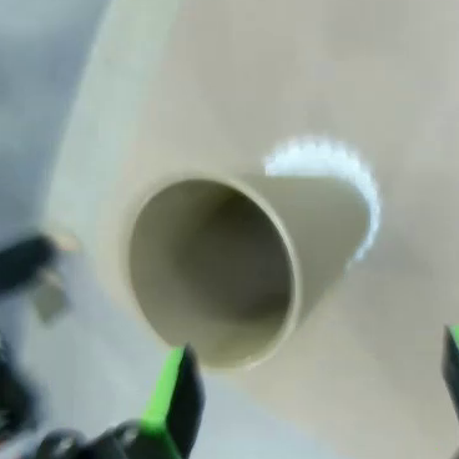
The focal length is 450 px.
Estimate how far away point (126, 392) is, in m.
1.634
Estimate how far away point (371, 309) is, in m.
0.317
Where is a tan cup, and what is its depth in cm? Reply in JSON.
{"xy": [233, 256], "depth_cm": 26.1}
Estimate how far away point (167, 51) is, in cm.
36.4
